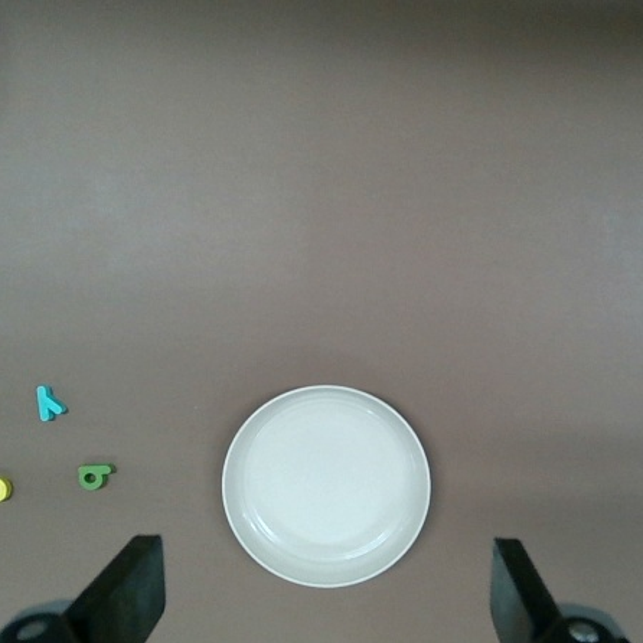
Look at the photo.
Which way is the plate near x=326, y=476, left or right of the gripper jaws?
Left.

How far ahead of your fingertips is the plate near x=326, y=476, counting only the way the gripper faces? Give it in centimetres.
37.6 cm.

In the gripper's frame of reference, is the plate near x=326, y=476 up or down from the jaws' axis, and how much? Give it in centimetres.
11.1 cm down.

